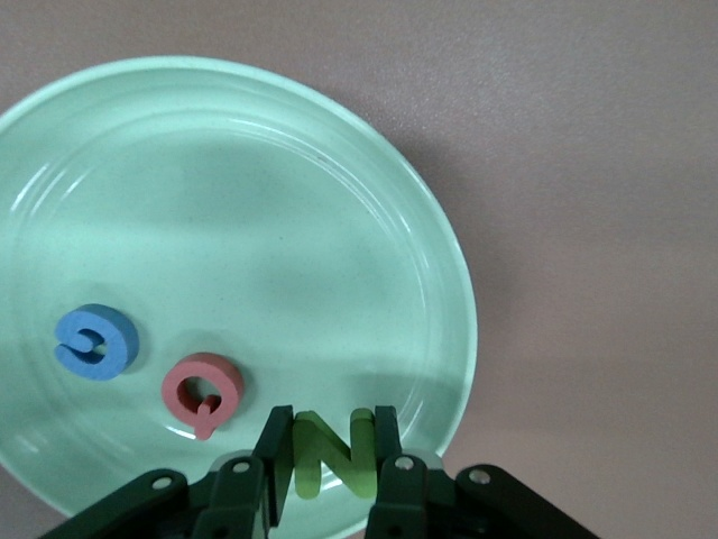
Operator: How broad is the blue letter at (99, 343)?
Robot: That'd be about 3.1 centimeters.
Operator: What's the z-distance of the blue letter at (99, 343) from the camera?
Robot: About 17.7 centimeters.
